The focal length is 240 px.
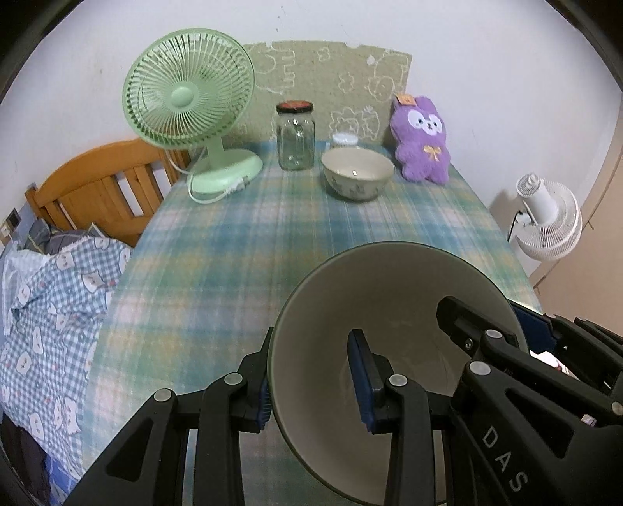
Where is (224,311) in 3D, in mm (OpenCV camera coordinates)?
(-107, 48, 271)

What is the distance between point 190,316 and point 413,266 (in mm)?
257

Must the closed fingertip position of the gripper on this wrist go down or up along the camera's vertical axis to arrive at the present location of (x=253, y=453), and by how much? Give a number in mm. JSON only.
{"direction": "down", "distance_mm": 141}

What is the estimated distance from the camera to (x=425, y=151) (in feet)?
1.365

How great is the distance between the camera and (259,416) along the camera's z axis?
0.063 metres

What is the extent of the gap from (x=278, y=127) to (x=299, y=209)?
7.05 inches

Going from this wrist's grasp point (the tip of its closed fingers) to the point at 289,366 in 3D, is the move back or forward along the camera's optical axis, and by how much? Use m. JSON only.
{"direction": "back", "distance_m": 0.042}

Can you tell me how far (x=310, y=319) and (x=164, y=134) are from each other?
1.212 ft

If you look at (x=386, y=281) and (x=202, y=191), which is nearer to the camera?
(x=386, y=281)

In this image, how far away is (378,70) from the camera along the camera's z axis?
1.255 ft

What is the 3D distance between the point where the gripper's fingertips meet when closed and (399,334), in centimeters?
5.2

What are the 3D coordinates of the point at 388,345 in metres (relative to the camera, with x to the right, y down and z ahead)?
(0.046, 0.046, 0.139)

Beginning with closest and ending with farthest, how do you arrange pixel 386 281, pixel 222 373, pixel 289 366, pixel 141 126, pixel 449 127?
pixel 289 366
pixel 386 281
pixel 222 373
pixel 141 126
pixel 449 127

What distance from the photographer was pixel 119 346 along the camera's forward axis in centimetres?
22.7

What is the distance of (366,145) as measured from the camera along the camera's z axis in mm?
539

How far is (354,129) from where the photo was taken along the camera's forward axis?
1.680ft

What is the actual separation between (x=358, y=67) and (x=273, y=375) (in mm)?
587

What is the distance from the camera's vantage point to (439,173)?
0.439 metres

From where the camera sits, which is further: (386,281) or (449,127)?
(449,127)

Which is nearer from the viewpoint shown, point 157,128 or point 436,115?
point 157,128

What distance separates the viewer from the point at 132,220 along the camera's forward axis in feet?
2.159

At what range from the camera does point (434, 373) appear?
0.403 feet

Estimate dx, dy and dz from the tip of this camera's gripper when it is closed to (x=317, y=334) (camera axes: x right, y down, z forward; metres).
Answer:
(0.002, -0.006, -0.023)

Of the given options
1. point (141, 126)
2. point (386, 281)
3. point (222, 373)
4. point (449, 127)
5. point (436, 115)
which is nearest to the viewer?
point (386, 281)

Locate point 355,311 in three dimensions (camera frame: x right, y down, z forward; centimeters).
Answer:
(2.2, 2.1, 12.3)

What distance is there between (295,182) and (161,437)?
451mm

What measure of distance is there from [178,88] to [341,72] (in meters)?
0.359
